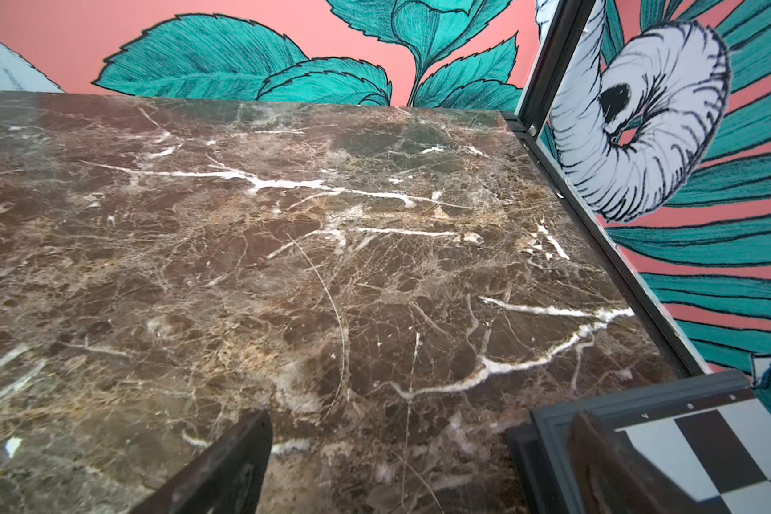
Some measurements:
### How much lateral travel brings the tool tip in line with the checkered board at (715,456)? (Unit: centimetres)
Right by 13.4 cm.

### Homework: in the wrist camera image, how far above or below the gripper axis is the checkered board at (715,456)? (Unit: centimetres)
Down by 4.7 cm.

